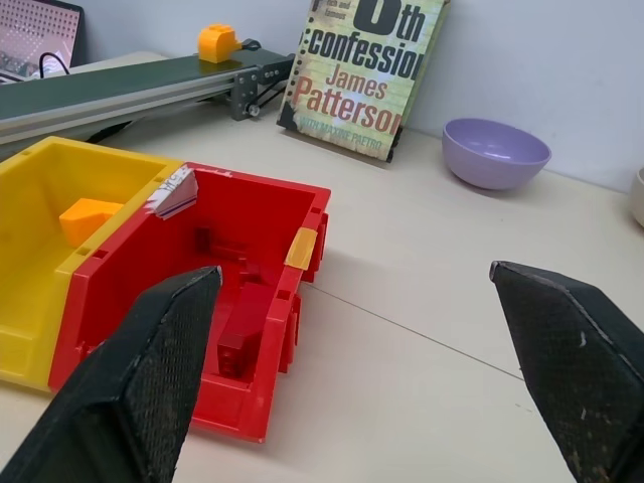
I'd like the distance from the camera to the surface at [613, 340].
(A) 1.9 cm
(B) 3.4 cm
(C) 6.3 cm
C

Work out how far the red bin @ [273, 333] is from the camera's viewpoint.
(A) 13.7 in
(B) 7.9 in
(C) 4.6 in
B

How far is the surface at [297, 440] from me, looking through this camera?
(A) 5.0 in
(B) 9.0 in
B

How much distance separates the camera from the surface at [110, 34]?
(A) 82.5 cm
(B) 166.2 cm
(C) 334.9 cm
A

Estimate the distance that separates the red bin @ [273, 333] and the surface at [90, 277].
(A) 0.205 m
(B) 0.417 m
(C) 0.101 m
C

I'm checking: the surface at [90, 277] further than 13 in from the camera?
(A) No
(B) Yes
A

